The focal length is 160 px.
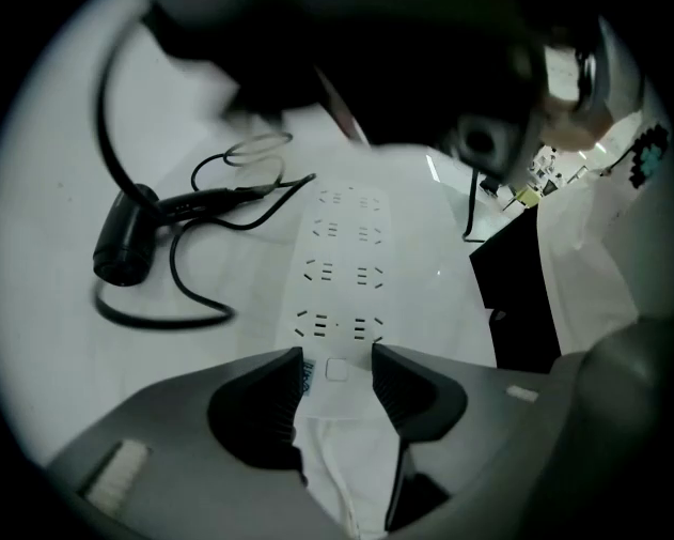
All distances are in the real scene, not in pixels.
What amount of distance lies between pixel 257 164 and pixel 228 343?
29.0 centimetres

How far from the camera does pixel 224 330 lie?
5.28 inches

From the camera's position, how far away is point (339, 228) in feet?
0.426

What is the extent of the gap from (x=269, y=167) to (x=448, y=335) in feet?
1.198

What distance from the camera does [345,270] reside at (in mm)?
120

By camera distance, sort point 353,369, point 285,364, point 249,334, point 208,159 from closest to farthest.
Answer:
point 285,364
point 353,369
point 249,334
point 208,159

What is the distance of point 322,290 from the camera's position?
0.114 meters

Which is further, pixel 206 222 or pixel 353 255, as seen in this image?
pixel 206 222

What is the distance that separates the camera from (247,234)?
17.6 cm

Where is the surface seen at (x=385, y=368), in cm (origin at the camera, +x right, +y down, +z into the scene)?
(2.7, 5.5, 8.0)

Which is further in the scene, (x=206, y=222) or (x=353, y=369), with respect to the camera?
(x=206, y=222)

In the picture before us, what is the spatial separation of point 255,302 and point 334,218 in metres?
0.111

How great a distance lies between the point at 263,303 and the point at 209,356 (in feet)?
0.252

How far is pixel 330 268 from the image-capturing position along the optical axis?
120mm

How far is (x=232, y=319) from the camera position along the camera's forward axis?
0.140m

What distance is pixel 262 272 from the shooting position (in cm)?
16.2

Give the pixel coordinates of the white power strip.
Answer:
[338, 276]

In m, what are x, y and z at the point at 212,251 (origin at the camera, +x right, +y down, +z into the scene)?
(-0.145, -0.021, 0.160)
